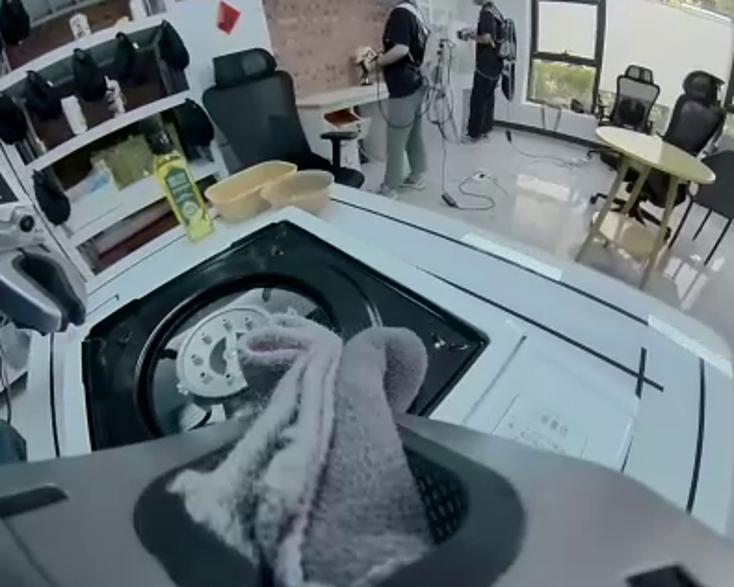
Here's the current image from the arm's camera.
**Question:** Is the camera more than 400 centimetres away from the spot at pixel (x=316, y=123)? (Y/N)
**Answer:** N

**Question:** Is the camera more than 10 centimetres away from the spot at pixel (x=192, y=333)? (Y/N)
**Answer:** Y

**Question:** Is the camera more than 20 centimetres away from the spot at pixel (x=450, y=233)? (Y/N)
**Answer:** Y

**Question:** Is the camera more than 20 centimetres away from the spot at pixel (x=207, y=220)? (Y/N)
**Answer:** Y

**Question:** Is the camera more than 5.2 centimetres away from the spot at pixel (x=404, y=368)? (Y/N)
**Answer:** Y

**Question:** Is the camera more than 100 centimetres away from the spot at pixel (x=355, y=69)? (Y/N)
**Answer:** Y

